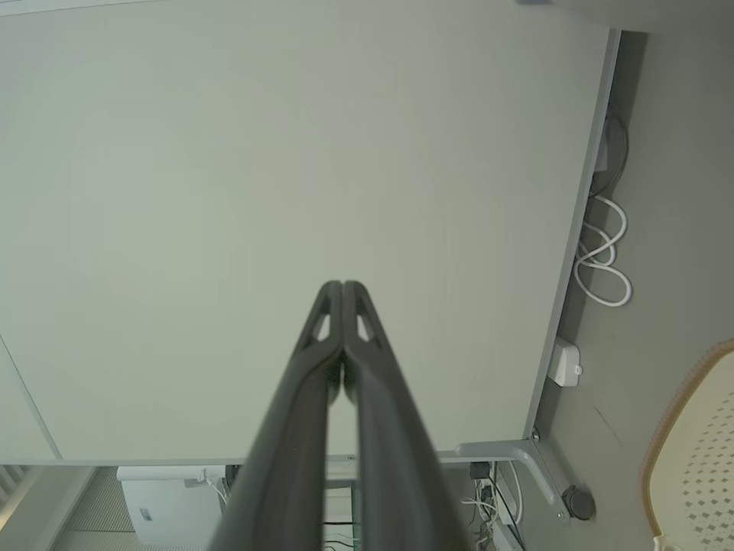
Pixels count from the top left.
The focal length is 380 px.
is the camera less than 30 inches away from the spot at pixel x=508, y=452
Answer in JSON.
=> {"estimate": false}
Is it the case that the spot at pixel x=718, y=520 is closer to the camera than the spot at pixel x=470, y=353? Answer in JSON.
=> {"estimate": true}
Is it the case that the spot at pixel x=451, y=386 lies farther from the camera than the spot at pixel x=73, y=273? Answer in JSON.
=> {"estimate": true}
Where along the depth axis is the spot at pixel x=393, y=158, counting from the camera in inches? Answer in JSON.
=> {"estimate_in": 25}
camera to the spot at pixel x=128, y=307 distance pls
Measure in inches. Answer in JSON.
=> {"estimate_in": 28}
